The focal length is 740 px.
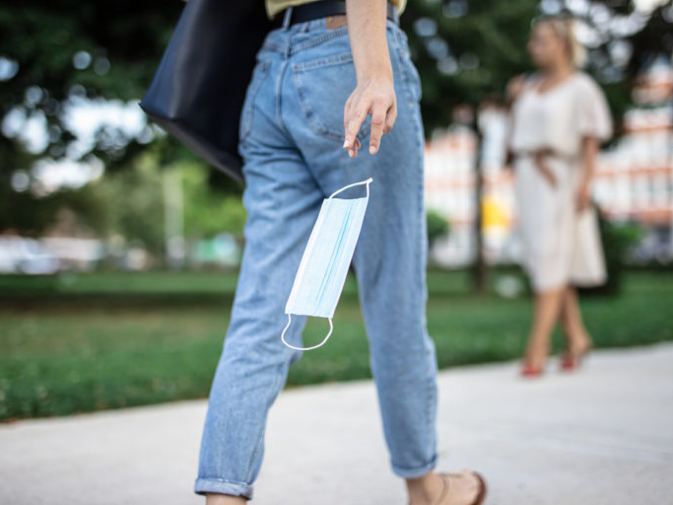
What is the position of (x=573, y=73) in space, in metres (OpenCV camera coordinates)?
(1.56, -1.18, 4.86)

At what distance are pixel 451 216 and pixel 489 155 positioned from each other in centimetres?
5033

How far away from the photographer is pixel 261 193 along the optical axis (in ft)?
5.70

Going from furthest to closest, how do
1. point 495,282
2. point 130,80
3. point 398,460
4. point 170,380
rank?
1. point 495,282
2. point 130,80
3. point 170,380
4. point 398,460

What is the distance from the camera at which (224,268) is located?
5130 centimetres

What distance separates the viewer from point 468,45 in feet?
38.6

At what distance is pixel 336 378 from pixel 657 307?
7185 mm

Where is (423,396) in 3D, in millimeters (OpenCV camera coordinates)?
(216, 360, 1847)

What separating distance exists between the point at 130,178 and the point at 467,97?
13.9 m

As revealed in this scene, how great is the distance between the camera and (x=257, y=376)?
5.30 feet

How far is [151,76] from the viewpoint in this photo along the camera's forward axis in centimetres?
867

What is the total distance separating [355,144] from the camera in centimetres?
159

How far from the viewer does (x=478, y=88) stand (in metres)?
11.6

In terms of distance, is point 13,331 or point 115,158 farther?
point 115,158

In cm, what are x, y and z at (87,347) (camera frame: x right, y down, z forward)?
(-209, 80, 628)

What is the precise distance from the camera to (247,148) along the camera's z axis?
70.5 inches

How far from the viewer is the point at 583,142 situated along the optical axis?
464 cm

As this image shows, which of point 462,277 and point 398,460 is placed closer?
point 398,460

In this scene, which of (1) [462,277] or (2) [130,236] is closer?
(1) [462,277]

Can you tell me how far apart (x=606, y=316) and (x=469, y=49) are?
207 inches

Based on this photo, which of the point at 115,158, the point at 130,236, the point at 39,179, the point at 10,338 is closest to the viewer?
the point at 10,338

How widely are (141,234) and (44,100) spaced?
51528 mm

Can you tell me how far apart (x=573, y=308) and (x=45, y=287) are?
1495cm
